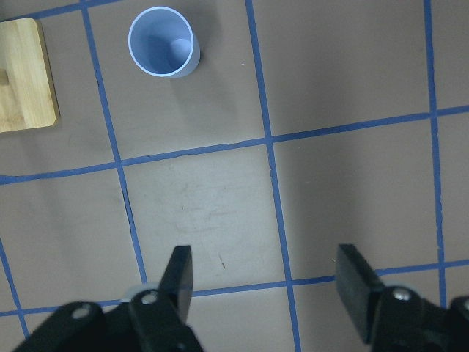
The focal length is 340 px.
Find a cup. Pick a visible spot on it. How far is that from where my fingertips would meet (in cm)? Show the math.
Where the fingertips would meet: at (265, 257), depth ≈ 15.9 cm
Cup: at (163, 44), depth ≈ 49.1 cm
Forward = object depth − fingertip depth = 49.1 − 15.9 = 33.2 cm
Right of the fingertips ≈ -12.1 cm
Down from the fingertips ≈ -22.5 cm
Total distance = √(forward² + right² + down²) = √(33.2² + (-12.1)² + (-22.5)²) = 41.9 cm
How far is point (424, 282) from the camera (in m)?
0.545
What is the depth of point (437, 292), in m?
0.546
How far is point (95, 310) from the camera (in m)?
0.102
